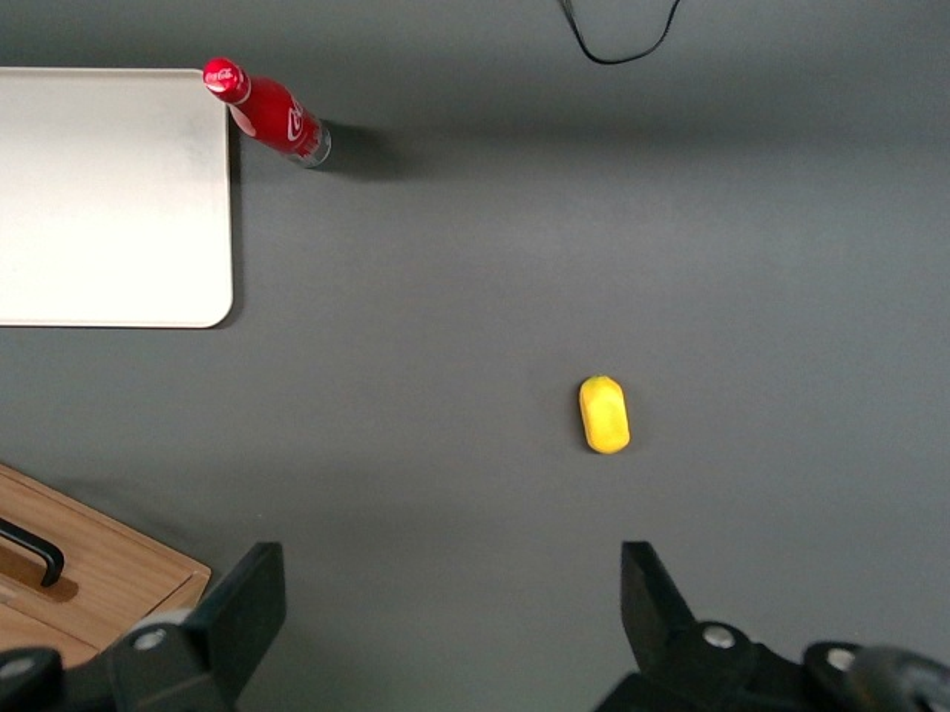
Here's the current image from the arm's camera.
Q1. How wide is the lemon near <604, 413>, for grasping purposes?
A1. ~4.8 cm

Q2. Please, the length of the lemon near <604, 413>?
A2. ~8.1 cm

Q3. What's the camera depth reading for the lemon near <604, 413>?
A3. ~57.7 cm

